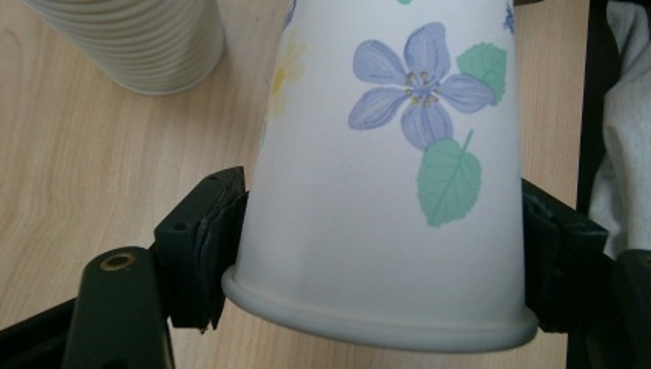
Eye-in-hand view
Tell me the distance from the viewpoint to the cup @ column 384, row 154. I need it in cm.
I'd say 5.2 cm.
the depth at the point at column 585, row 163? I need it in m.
0.224 m from the camera.
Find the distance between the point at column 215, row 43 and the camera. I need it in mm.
Roughly 181 mm from the viewpoint.
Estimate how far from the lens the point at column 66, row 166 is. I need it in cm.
Roughly 17.5 cm.
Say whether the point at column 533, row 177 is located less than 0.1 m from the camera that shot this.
No.
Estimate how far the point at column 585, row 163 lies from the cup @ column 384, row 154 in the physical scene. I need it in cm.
My estimate is 24.1 cm.
